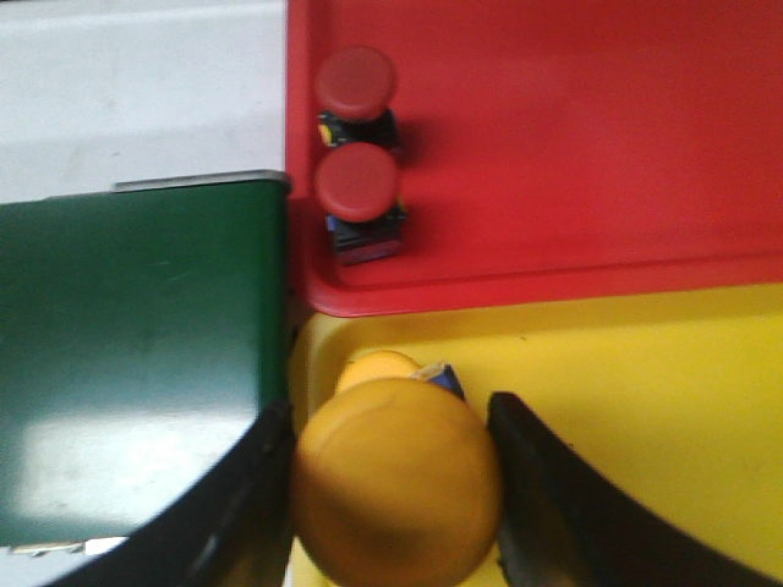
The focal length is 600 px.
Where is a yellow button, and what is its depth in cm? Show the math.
Location: (394, 495)
Endpoints: (291, 482), (500, 482)
Size in pixels = 500 - 291 = 209 px
Real size ≈ 3.4 cm
Distance from the camera = focal length * real size / size in pixels = 600 * 3.4 / 209 = 9.8 cm
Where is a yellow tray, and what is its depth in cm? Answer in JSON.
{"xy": [636, 380], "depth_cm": 31.3}
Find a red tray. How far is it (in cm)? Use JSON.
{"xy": [587, 136], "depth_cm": 35.3}
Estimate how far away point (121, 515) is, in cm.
24.5
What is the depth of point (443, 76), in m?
0.367
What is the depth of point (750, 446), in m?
0.304
